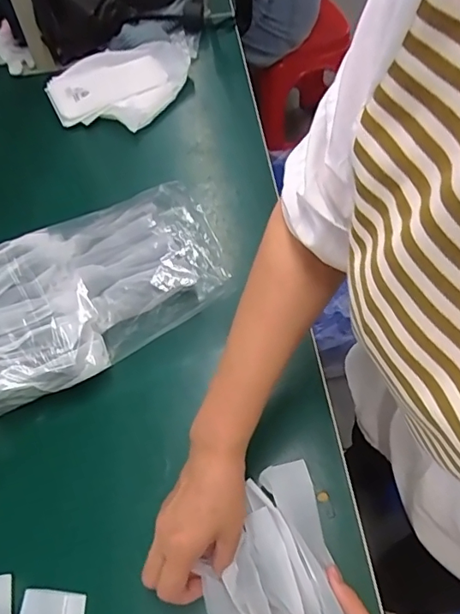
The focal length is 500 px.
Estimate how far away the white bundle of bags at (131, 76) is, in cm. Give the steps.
Opposite edges: (46, 92), (197, 53)
Real span ~ 25.0 cm
Span in the image = sqrt((197 - 46)**2 + (92 - 53)**2) = 156 px
Distance = focal length * real span / span in the image = 500 * 25.0 / 156 = 80.1 cm
